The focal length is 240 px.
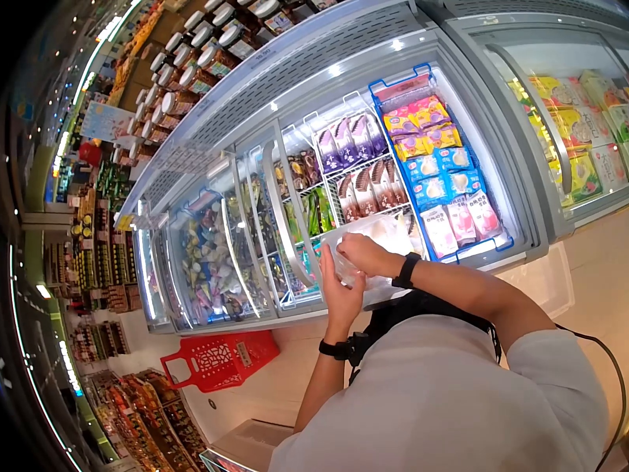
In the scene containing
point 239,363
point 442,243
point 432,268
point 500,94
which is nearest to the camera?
point 432,268

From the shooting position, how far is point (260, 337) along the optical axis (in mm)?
1774

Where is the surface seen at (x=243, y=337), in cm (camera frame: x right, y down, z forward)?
(-55.7, 75.6, 168.9)

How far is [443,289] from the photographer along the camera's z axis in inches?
14.81

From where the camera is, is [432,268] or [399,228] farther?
[399,228]

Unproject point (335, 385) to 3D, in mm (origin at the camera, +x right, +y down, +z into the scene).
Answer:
(32, 288, 406)

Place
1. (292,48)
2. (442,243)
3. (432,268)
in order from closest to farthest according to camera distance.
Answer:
(432,268) < (442,243) < (292,48)

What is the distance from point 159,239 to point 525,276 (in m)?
2.220

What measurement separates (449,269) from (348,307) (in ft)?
0.653

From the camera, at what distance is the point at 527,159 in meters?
0.436

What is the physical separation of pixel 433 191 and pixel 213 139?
963 mm

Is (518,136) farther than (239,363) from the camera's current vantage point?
No

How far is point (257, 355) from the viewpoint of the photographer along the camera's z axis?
1.667 m

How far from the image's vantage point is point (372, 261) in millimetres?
457

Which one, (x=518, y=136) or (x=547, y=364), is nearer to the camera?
(x=547, y=364)

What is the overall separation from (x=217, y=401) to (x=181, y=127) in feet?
10.904

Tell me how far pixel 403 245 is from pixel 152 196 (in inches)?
61.07

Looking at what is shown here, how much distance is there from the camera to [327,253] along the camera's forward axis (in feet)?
1.576

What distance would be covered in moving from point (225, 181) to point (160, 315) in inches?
59.88

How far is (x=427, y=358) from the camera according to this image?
0.875 feet

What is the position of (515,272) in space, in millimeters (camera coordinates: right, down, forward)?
(1084, 189, 974)

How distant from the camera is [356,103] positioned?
0.823 metres

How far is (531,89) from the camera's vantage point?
1.175ft
